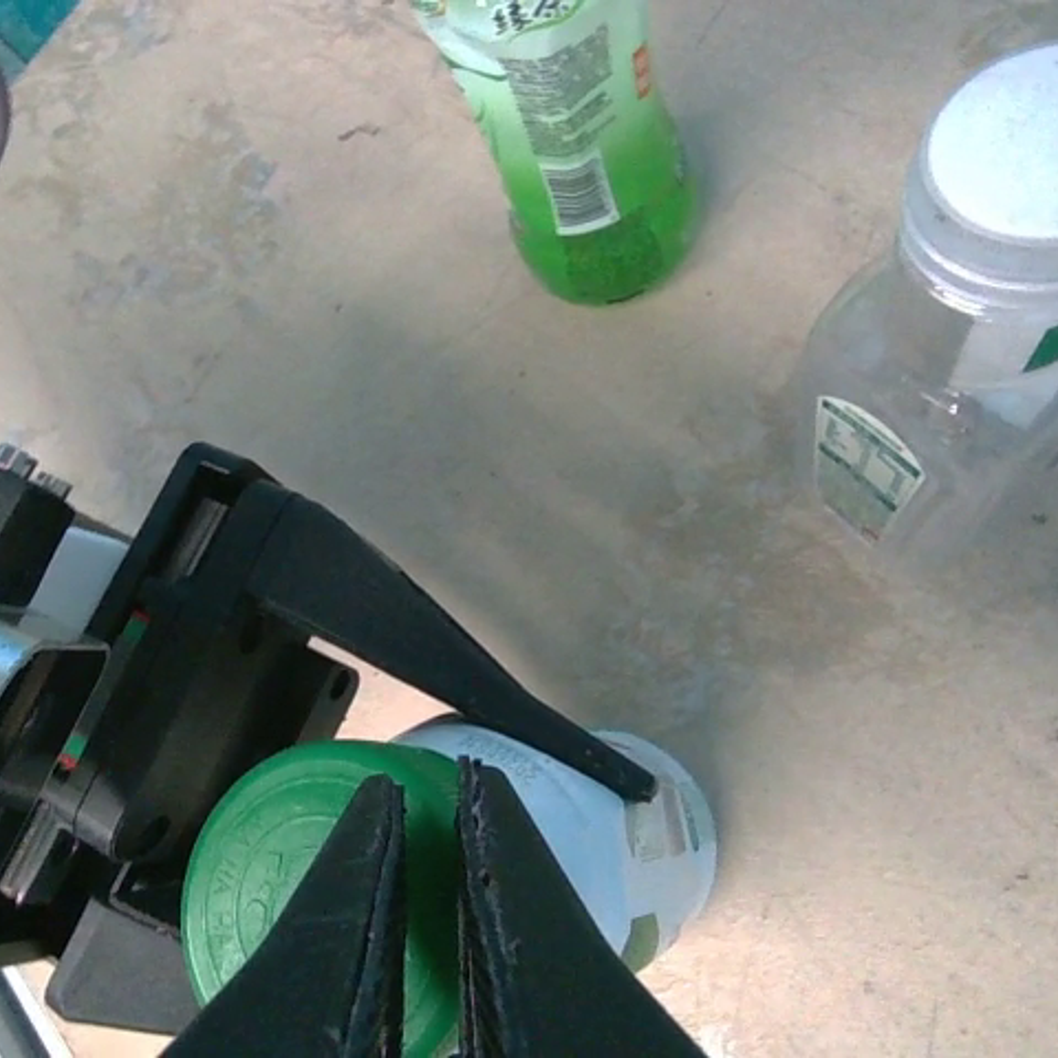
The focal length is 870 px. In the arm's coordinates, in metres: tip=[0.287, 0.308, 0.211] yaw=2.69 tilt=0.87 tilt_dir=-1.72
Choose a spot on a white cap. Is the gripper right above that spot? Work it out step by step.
White cap: at (1037, 144)
Spot straight below the gripper: (445, 818)
Gap right in the image ≈ 0.090 m
Gap up in the image ≈ 0.101 m
Image right, in the arm's axes = (cos(yaw), sin(yaw)) = (cos(2.69), sin(2.69)) = (-0.900, 0.436)
Image up, in the arm's axes = (-sin(yaw), cos(yaw)) = (-0.436, -0.900)
Move = gap right × image right + gap up × image up = 0.090 × (-0.900, 0.436) + 0.101 × (-0.436, -0.900) = (-0.125, -0.052) m
New position = tip + move = (0.287, 0.308) + (-0.125, -0.052) = (0.162, 0.256) m
Distance to move = √((-0.125)² + (-0.052)²) = 0.135 m
Lined up (within 0.02 m)? 0.135 ≥ 0.02, so no
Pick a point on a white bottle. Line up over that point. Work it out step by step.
White bottle: at (660, 847)
Spot straight below the gripper: (445, 818)
Gap right in the image ≈ 0.016 m
Gap up in the image ≈ -0.005 m
Image right, in the arm's axes = (cos(yaw), sin(yaw)) = (cos(2.69), sin(2.69)) = (-0.900, 0.436)
Image up, in the arm's axes = (-sin(yaw), cos(yaw)) = (-0.436, -0.900)
Move = gap right × image right + gap up × image up = 0.016 × (-0.900, 0.436) + (-0.005) × (-0.436, -0.900) = (-0.012, 0.011) m
New position = tip + move = (0.287, 0.308) + (-0.012, 0.011) = (0.275, 0.319) m
Distance to move = √((-0.012)² + 0.011²) = 0.016 m
Lined up already (within 0.02 m)? 0.016 < 0.02, so yes
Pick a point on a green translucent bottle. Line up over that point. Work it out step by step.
Green translucent bottle: at (585, 166)
Spot straight below the gripper: (445, 818)
Gap right in the image ≈ 0.008 m
Gap up in the image ≈ 0.190 m
Image right, in the arm's axes = (cos(yaw), sin(yaw)) = (cos(2.69), sin(2.69)) = (-0.900, 0.436)
Image up, in the arm's axes = (-sin(yaw), cos(yaw)) = (-0.436, -0.900)
Move = gap right × image right + gap up × image up = 0.008 × (-0.900, 0.436) + 0.190 × (-0.436, -0.900) = (-0.090, -0.168) m
New position = tip + move = (0.287, 0.308) + (-0.090, -0.168) = (0.197, 0.140) m
Distance to move = √((-0.090)² + (-0.168)²) = 0.191 m
Lined up already (within 0.02 m)? 0.191 ≥ 0.02, so no
